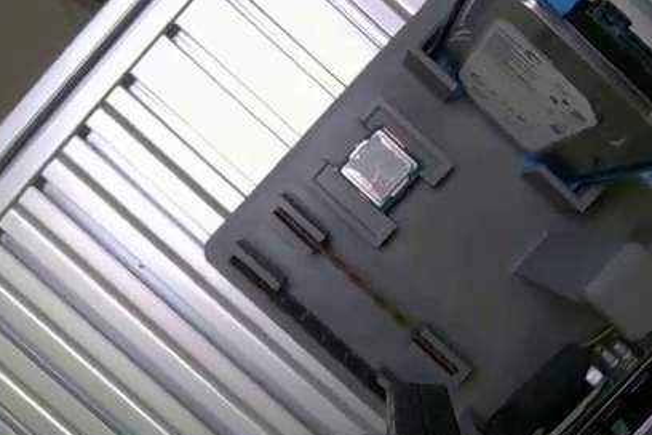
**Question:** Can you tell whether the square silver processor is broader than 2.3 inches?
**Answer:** no

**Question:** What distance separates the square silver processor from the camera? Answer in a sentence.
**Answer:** From where the picture was taken, the square silver processor is about 13.8 inches away.

